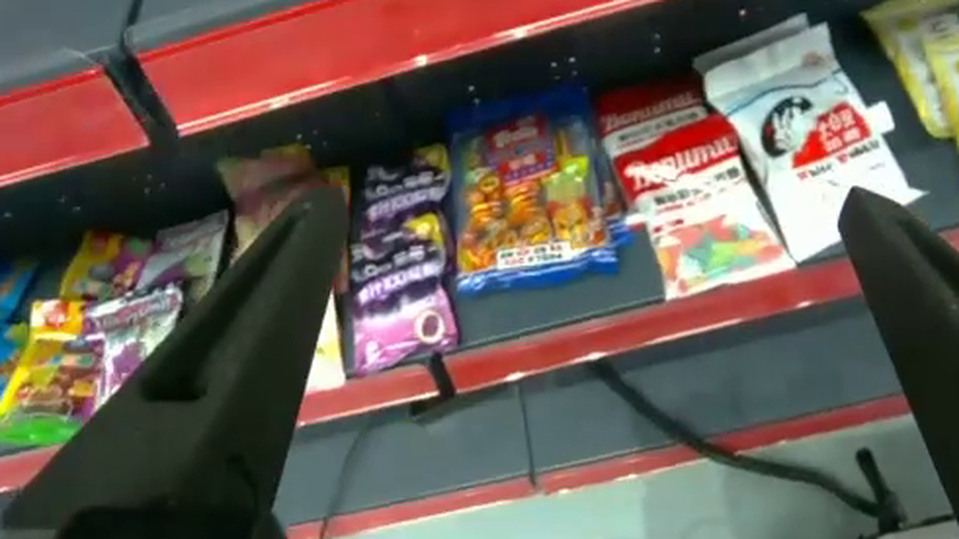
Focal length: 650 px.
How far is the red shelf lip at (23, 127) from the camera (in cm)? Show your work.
Physical size ≈ 4.2 cm
Opposite edges: (14, 93), (38, 177)
Size in pixels = sqrt((38 - 14)^2 + (177 - 93)^2) = 87 px
Distance = focal length * physical size / size in pixels = 650 * 4.2 / 87 = 31.4 cm
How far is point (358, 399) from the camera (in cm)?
66.3
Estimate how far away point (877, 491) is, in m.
0.938
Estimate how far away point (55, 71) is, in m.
0.299
